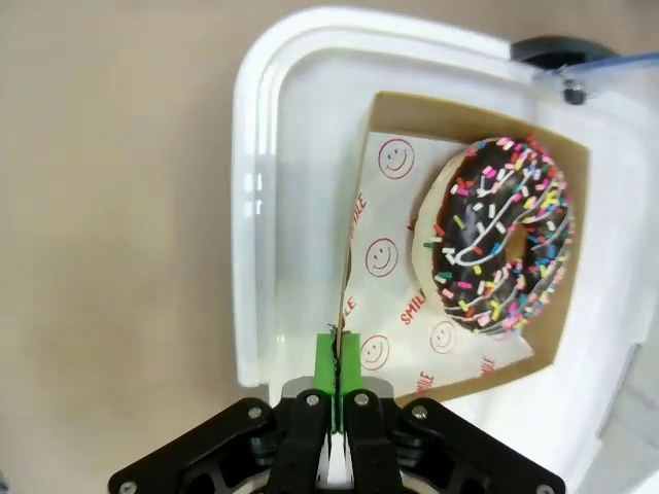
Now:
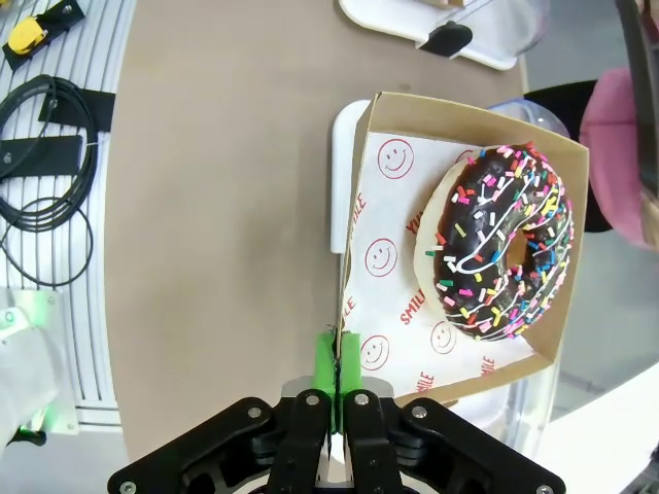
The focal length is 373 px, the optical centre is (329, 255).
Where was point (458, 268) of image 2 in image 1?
moved
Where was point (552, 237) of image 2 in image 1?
moved
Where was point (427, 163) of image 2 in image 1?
moved
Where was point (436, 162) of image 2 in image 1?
moved
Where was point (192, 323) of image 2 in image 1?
[51, 435]
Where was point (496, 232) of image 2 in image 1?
moved
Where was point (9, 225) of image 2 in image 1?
out of view
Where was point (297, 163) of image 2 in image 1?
[171, 173]
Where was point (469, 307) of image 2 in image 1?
moved
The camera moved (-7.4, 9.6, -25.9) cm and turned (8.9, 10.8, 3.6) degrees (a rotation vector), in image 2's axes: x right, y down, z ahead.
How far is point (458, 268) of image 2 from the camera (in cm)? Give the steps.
Match in image 1: it moved, so can't triangulate
Depth ≈ 15.9 cm
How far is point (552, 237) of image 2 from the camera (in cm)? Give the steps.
Match in image 1: it moved, so can't triangulate
Depth ≈ 17.4 cm
